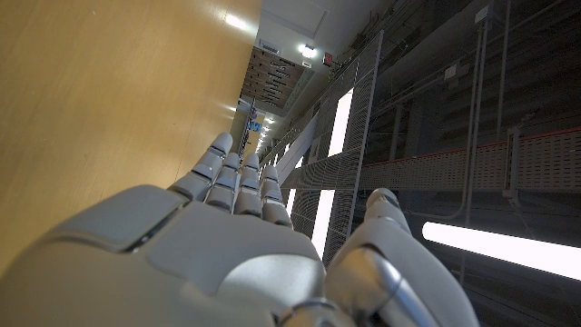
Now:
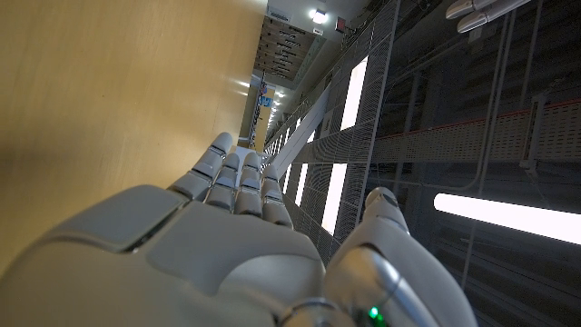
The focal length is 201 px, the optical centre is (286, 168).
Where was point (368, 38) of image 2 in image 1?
[353, 72]
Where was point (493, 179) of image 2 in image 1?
[478, 208]
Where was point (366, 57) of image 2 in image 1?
[351, 89]
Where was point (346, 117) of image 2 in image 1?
[333, 145]
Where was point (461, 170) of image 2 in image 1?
[447, 198]
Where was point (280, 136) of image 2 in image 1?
[268, 161]
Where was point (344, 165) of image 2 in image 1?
[332, 192]
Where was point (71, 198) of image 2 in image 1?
out of view
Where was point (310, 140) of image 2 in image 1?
[298, 165]
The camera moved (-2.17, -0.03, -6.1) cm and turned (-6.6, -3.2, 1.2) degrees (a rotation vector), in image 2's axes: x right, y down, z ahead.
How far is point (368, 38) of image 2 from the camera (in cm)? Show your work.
Match in image 1: (353, 72)
Lens distortion: small, but non-square pixels can throw off triangulation
Depth: about 362.5 cm
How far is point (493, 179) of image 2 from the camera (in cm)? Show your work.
Match in image 1: (478, 208)
Lens distortion: small
With the camera's turn undone = (478, 208) rotated by (6.6, 3.2, -1.2) degrees = (498, 182)
Parallax in x = 498 - 493 = 5 px, too small to triangulate
Depth: about 163.4 cm
